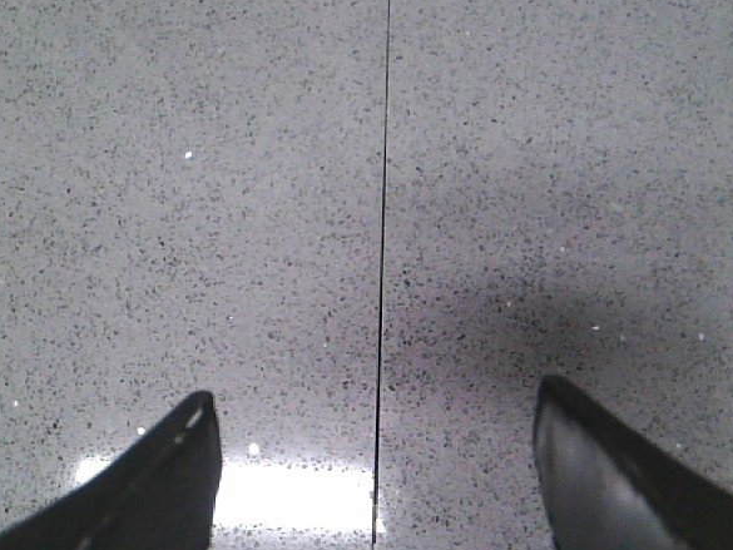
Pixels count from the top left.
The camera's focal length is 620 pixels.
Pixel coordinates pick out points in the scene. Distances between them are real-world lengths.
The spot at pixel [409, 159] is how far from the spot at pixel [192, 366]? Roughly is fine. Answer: About 6 inches.
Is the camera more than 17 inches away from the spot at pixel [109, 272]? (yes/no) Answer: No.
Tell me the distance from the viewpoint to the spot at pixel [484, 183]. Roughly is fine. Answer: About 13 inches.
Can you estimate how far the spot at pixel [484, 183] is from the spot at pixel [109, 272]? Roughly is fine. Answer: About 8 inches.
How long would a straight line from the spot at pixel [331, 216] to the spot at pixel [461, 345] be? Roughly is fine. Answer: About 4 inches.
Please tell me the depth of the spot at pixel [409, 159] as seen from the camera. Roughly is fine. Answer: About 13 inches.
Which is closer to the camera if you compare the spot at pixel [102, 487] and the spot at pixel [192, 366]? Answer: The spot at pixel [102, 487].
